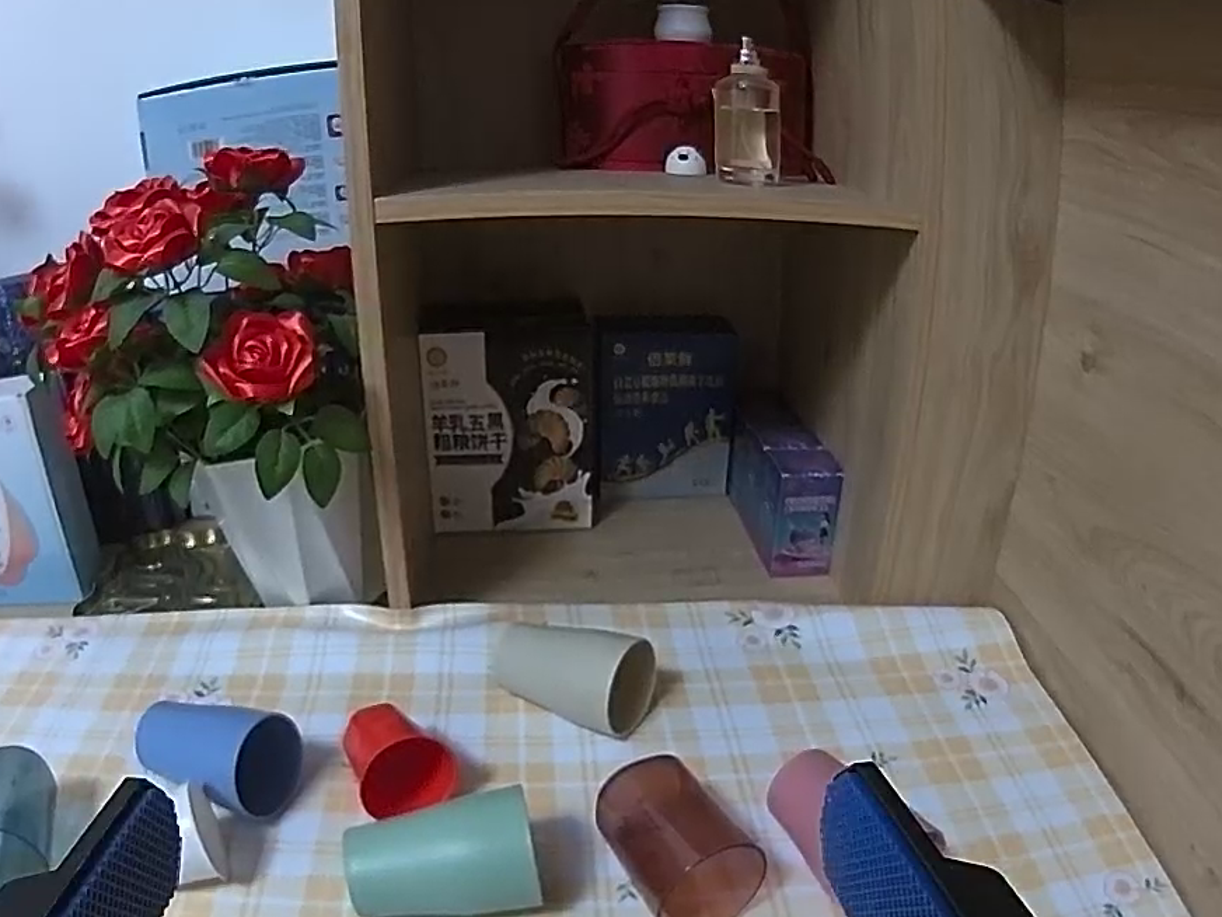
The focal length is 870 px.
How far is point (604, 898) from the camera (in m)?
0.48
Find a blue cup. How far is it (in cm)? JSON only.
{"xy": [244, 756], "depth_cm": 53.5}
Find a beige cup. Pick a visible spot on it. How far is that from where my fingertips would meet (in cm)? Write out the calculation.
Where the fingertips would meet: at (497, 799), depth ≈ 12.9 cm
Beige cup: at (587, 675), depth ≈ 58.7 cm
Ahead = object depth - fingertip depth = 58.7 - 12.9 = 45.8 cm
Right of the fingertips ≈ 6.6 cm
Down from the fingertips ≈ 4.2 cm
Straight-line distance = √(ahead² + right² + down²) = √(45.8² + 6.6² + 4.2²) = 46.5 cm
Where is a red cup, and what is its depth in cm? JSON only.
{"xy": [408, 769], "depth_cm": 54.5}
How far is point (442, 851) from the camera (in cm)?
45.1
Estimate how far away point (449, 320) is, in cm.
87.3
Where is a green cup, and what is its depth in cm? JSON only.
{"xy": [463, 857], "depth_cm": 44.8}
